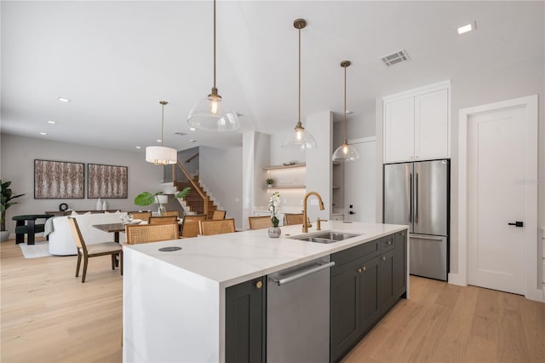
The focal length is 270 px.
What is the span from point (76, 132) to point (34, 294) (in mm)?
5279

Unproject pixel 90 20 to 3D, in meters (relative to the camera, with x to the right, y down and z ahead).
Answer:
(-1.79, -1.58, 2.61)

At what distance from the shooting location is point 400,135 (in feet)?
14.2

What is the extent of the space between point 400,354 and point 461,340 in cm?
68

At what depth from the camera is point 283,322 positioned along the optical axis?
4.89 feet

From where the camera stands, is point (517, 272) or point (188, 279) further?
point (517, 272)

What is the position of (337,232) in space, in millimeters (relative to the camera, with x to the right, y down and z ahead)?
(674, 524, 2746)

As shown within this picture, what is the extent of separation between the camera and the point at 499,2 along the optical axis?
7.70ft

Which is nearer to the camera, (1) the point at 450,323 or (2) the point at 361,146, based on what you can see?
(1) the point at 450,323

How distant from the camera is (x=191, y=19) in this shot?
260 centimetres

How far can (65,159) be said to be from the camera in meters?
8.66

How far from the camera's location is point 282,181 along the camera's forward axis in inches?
274

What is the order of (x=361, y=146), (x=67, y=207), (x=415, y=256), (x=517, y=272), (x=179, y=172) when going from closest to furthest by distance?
(x=517, y=272)
(x=415, y=256)
(x=361, y=146)
(x=67, y=207)
(x=179, y=172)

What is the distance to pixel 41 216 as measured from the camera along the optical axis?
7156mm

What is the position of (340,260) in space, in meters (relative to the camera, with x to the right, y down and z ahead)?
(0.50, 0.58, 1.96)

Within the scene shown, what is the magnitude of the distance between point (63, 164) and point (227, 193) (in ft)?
17.4

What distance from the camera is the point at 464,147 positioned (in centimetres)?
371

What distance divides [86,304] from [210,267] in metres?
2.67

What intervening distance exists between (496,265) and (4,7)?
6149 mm

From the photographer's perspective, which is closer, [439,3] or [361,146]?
[439,3]

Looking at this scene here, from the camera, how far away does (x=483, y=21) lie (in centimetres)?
260

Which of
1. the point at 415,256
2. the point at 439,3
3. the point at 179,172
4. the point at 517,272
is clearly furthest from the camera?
the point at 179,172

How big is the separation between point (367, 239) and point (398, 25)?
2130 millimetres
